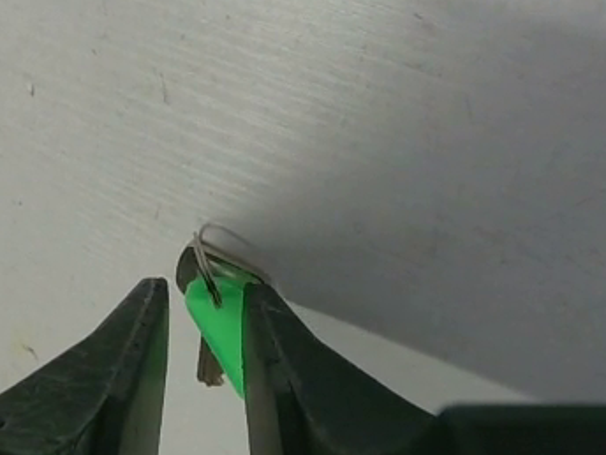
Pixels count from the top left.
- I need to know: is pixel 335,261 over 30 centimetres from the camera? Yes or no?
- No
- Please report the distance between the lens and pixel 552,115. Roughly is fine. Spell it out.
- Eleven centimetres
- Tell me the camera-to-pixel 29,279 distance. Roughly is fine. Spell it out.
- Twenty-one centimetres
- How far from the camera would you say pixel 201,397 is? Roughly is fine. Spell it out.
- Twenty centimetres
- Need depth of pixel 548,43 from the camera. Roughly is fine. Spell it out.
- Ten centimetres
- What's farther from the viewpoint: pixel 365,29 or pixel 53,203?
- Pixel 53,203
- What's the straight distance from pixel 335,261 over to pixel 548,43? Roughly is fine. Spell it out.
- Six centimetres
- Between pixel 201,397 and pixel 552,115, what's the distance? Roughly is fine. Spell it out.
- Thirteen centimetres
